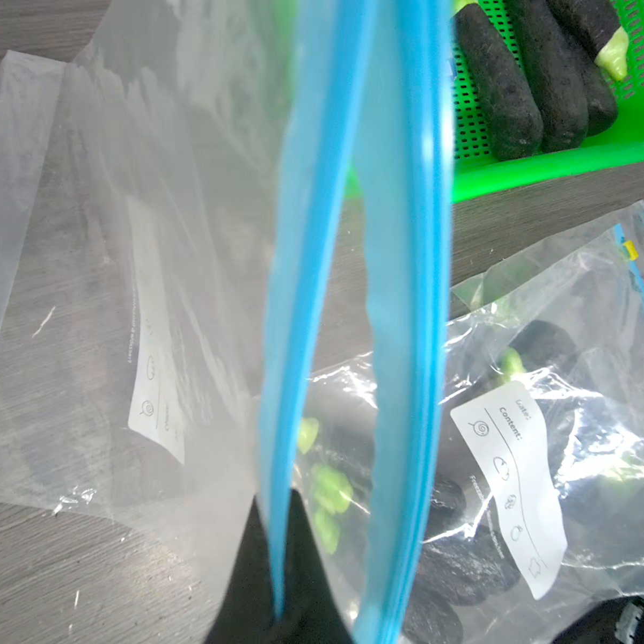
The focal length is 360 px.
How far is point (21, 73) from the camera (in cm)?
23.8
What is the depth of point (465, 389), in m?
0.244
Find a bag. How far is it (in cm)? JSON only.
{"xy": [566, 461], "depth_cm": 25.4}
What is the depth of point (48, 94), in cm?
24.1
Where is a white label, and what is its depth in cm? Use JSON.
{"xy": [498, 421], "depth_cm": 23.2}
